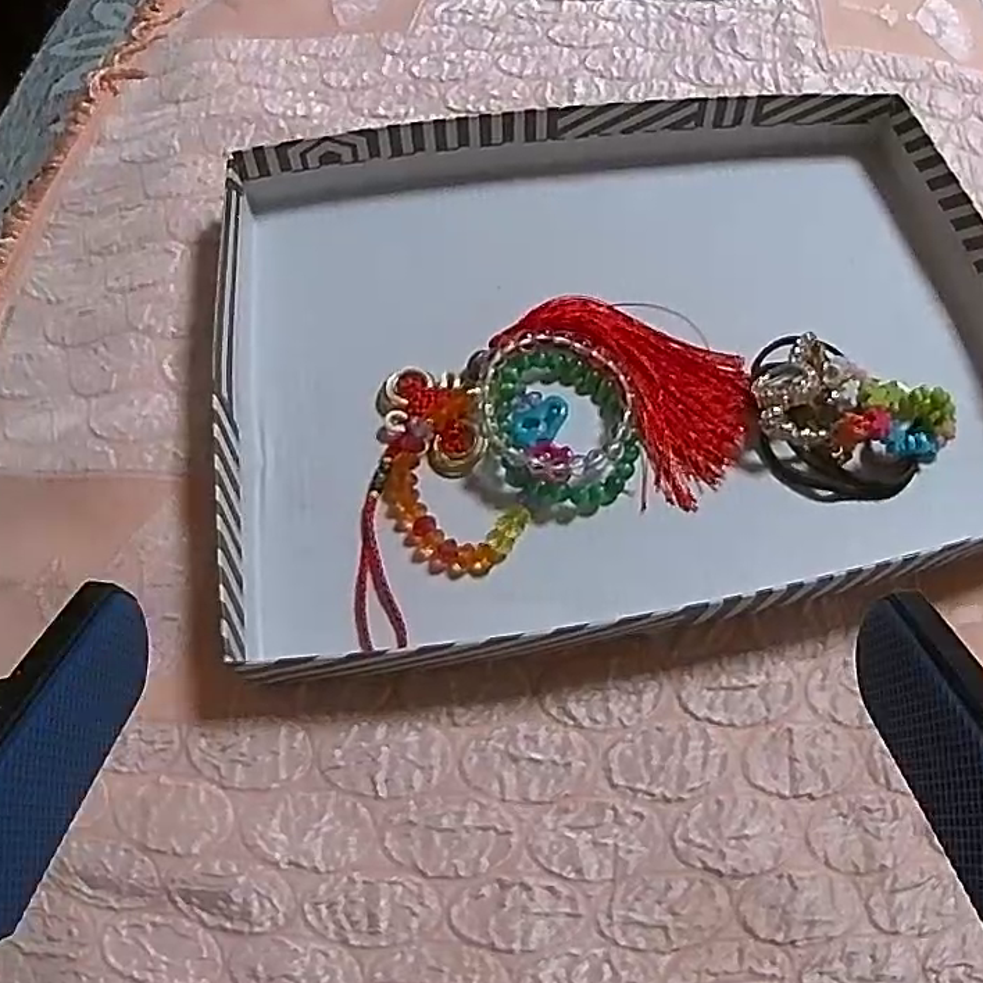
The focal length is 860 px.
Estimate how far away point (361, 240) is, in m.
0.38
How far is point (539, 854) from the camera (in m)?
0.25
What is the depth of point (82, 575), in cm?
29.5
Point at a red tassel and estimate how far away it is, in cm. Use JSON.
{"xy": [686, 395], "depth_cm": 33.4}
